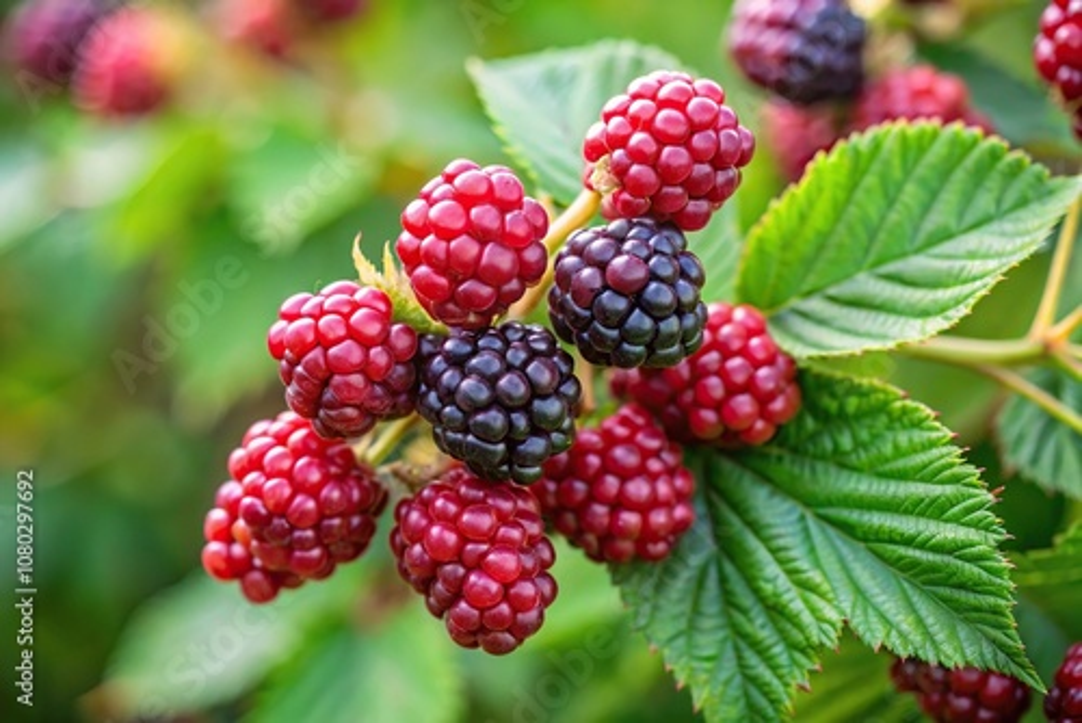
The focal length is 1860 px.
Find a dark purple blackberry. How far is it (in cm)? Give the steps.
Location: (500, 399)
Edge pixels: (433, 356), (570, 444)
Apparent size = sqrt((570 - 433)**2 + (444 - 356)**2) = 163 px
Physical size ~ 1.9 cm
Depth = focal length * physical size / apparent size = 1860 * 1.9 / 163 = 21.7 cm
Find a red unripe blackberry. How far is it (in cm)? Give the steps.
Location: (288, 509)
Edge pixels: (219, 579), (349, 447)
Apparent size = sqrt((349 - 219)**2 + (579 - 447)**2) = 185 px
Physical size ~ 2.3 cm
Depth = focal length * physical size / apparent size = 1860 * 2.3 / 185 = 23.1 cm
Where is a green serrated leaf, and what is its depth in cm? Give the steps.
Location: (559, 102)
Edge pixels: (505, 141), (645, 46)
Apparent size = sqrt((645 - 505)**2 + (141 - 46)**2) = 169 px
Physical size ~ 2.6 cm
Depth = focal length * physical size / apparent size = 1860 * 2.6 / 169 = 28.6 cm
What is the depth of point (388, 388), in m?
0.224
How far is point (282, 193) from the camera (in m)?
0.372
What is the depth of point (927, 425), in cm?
23.5
